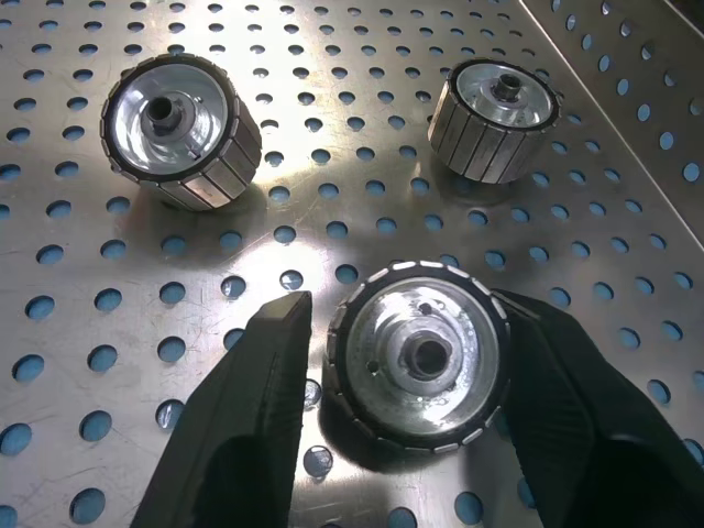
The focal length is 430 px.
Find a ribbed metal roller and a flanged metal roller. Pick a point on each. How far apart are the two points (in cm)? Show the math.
Ribbed metal roller: at (497, 110), depth ≈ 12.9 cm
Flanged metal roller: at (179, 132), depth ≈ 11.3 cm
Offset across the image ≈ 9.0 cm
Depth offset = 12.9 - 11.3 = 1.6 cm
Straight-line distance = √(offset across the image² + depth offset²) = √(9.0² + 1.6²) = 9.1 cm
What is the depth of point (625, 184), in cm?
15.3
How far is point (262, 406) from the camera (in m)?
0.066
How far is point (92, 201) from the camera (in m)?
0.127
